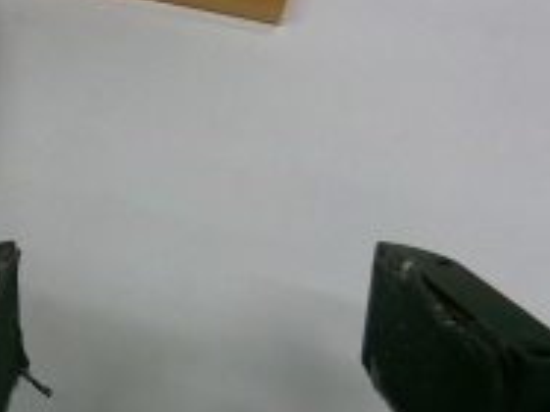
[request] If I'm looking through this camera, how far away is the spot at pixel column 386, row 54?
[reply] 19.4 centimetres
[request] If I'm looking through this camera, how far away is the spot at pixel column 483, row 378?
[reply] 7.5 centimetres
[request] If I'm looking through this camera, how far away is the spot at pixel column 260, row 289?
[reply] 14.0 centimetres
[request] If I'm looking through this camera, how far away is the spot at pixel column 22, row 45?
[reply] 16.9 centimetres
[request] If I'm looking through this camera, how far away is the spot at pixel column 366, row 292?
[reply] 14.5 centimetres
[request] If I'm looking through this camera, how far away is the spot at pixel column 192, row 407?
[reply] 12.1 centimetres
